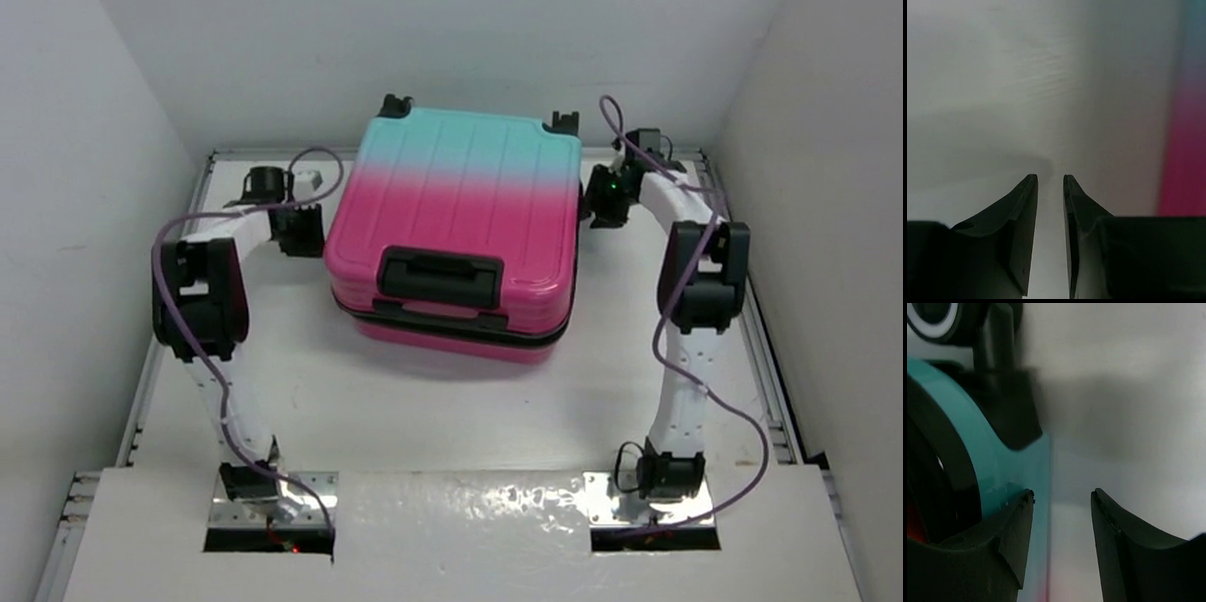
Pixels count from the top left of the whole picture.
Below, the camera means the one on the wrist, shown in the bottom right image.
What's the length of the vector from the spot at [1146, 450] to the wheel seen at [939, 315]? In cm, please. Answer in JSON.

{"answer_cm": 14.4}

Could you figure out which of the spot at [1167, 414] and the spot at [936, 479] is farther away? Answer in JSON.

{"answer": "spot at [1167, 414]"}

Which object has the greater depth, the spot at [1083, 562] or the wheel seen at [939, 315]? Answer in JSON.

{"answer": "spot at [1083, 562]"}

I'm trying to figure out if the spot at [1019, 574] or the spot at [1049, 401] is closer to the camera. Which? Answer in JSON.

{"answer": "spot at [1019, 574]"}

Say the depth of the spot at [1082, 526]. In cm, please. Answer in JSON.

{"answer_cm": 20.7}

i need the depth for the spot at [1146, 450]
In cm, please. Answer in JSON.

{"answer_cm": 16.5}

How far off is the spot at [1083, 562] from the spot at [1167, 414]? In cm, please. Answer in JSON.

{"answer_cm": 15.0}

